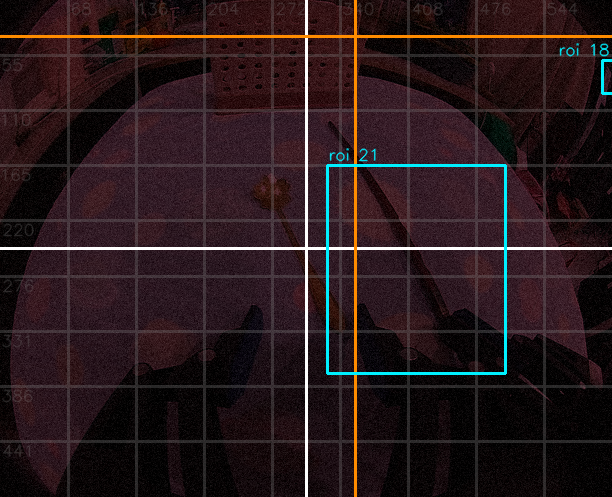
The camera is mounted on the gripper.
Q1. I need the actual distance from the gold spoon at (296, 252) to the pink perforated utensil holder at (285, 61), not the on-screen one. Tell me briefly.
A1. About 22.0 centimetres apart.

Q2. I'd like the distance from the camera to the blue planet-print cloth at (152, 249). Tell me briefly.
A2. It's about 14.1 centimetres away.

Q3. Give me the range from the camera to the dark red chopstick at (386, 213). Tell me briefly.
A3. Somewhere near 17.5 centimetres.

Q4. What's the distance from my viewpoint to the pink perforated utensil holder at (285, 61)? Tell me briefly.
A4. Looks like 20.4 centimetres.

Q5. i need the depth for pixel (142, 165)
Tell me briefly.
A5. 18.6 centimetres or so.

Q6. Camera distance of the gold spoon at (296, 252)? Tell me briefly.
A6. Depth: 15.1 centimetres.

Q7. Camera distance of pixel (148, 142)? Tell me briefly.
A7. About 20.7 centimetres.

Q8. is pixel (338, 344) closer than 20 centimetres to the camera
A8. yes

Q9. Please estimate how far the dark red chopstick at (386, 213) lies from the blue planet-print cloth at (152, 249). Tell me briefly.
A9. Estimated: 17.7 centimetres.

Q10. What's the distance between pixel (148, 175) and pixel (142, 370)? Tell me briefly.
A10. Around 18.6 centimetres.

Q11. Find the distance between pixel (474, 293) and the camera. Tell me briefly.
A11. Estimated at 14.6 centimetres.

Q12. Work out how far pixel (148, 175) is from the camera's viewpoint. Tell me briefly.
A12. Close to 17.8 centimetres.

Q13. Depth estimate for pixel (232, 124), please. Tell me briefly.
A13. Roughly 22.7 centimetres.

